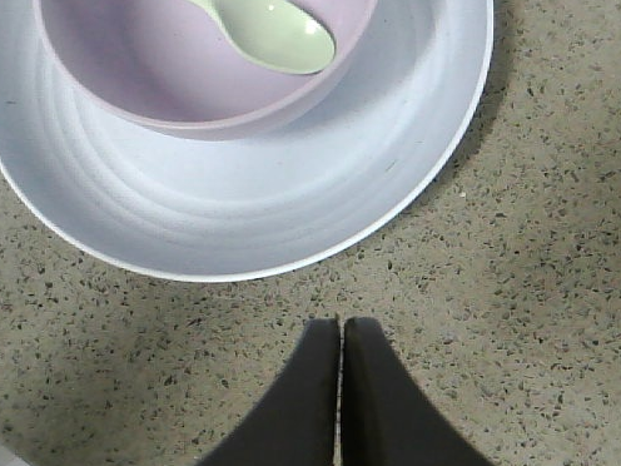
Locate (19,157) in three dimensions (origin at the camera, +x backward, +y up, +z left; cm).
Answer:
(-26.7, 3.2, 12.2)

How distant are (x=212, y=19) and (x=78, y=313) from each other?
5.71 inches

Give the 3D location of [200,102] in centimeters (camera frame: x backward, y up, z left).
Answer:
(-27.3, 5.8, 4.8)

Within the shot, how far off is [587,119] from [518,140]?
3.1 cm

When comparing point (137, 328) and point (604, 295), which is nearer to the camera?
point (604, 295)

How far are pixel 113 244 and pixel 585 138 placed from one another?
0.202 meters

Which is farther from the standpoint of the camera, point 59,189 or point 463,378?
point 59,189

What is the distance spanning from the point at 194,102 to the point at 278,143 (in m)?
0.041

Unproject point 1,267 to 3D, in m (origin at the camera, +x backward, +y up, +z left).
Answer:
(-0.286, -0.015, 0.137)

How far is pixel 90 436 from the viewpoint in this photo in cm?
26.4

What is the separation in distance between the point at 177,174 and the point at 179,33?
6.8cm

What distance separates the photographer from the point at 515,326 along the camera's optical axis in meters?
0.245

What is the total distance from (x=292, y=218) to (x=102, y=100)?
8.5cm

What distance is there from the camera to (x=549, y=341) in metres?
0.242

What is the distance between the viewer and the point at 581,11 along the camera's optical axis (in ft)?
0.892

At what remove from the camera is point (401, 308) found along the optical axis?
253mm

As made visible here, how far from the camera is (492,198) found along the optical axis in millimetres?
257

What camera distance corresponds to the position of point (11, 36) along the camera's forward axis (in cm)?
28.3

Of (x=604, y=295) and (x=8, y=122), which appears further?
(x=8, y=122)

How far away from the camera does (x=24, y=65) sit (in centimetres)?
28.5

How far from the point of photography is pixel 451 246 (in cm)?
25.5
